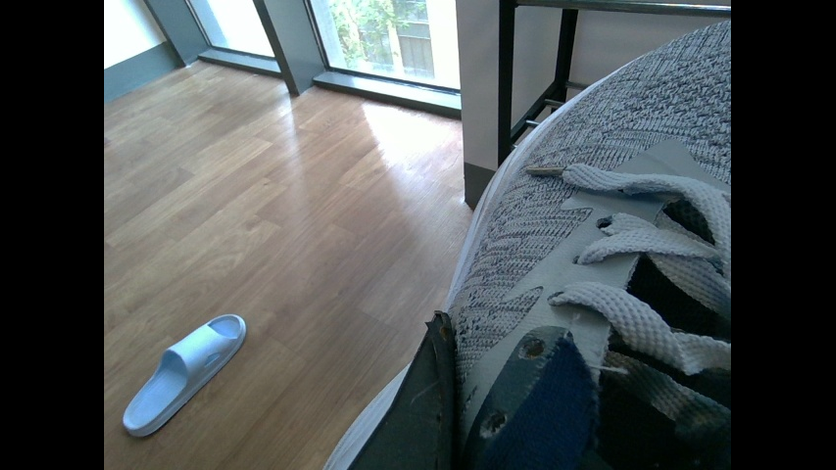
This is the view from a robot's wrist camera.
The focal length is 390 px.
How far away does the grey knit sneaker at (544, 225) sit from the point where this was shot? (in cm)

10.0 cm

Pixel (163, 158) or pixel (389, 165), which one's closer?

pixel (389, 165)

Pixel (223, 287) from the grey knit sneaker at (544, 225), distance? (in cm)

88.4 cm

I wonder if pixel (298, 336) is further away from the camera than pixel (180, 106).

nope

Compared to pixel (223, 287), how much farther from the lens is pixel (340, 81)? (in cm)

69.9 cm

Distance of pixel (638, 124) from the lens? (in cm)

11.3 cm

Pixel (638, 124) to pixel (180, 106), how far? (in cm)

193.0 cm

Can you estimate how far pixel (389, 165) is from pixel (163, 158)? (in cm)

80.6 cm

